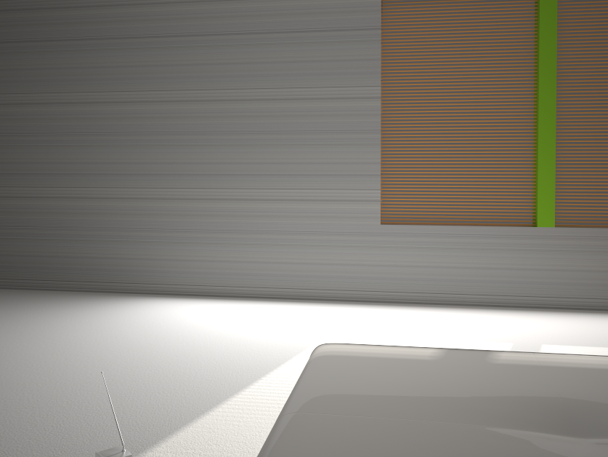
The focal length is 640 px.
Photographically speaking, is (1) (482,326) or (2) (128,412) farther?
(1) (482,326)

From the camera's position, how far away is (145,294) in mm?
5873

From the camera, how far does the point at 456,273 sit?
212 inches

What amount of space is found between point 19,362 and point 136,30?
3106mm

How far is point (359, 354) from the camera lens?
7.50ft

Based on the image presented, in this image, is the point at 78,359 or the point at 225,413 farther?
the point at 78,359

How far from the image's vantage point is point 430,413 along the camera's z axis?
1.76 m

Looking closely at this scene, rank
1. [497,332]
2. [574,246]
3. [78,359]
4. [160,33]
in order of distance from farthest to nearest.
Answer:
1. [160,33]
2. [574,246]
3. [497,332]
4. [78,359]

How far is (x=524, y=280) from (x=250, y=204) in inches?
93.5

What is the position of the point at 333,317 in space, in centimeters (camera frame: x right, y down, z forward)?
(23, 68, 500)

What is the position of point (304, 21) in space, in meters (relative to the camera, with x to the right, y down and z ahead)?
(0.00, -1.77, 5.39)

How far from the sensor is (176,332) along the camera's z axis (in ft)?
15.0

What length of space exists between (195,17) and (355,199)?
83.5 inches

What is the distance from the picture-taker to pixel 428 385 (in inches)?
77.9

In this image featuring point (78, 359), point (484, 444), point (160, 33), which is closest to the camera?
point (484, 444)

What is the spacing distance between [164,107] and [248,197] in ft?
3.63

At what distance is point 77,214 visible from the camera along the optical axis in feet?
19.4

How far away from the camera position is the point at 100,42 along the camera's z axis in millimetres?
5709

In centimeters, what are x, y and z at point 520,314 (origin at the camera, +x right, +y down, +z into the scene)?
(170, 67, 509)

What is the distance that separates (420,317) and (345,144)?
156 cm

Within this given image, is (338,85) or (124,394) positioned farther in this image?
(338,85)

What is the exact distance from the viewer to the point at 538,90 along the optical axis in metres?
5.14

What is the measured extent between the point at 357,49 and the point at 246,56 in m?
0.97
